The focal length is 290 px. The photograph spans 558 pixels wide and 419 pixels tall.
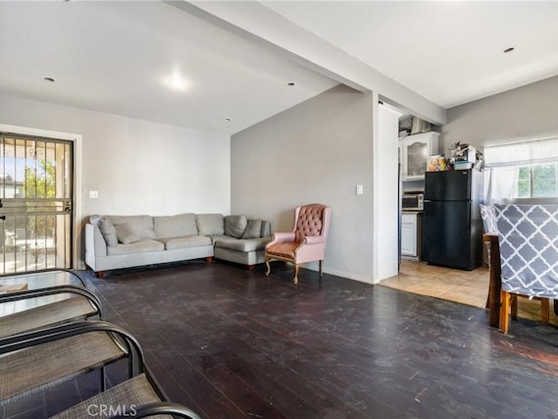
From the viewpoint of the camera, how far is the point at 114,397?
1.00 m

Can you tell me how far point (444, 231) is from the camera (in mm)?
4654

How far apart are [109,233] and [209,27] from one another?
309 centimetres

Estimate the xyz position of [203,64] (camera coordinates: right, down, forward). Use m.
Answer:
(-0.89, -1.72, 3.43)

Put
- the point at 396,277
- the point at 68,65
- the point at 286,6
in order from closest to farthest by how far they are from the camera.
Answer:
the point at 286,6
the point at 68,65
the point at 396,277

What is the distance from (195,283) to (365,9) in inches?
140

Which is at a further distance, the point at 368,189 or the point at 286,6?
the point at 368,189

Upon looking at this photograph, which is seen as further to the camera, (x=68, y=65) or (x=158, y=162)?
(x=158, y=162)

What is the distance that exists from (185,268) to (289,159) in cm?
248

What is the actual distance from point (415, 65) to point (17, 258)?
6.03 metres

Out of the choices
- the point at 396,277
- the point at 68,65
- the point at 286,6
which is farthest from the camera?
the point at 396,277

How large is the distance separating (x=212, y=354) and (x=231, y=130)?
470 centimetres

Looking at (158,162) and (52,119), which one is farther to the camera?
(158,162)

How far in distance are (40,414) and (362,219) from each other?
3.45m

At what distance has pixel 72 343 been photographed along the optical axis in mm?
1357

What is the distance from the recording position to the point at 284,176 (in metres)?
4.98

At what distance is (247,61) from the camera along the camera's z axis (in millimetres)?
3387

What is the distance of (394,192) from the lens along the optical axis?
4.17 metres

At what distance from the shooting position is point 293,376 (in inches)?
68.8

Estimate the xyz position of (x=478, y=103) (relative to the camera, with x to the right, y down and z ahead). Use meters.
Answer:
(3.38, -1.80, 4.85)

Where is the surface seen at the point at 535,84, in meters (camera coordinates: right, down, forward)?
(3.82, -1.85, 4.24)

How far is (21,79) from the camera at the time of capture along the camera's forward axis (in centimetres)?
359

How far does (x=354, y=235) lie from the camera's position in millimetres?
3956
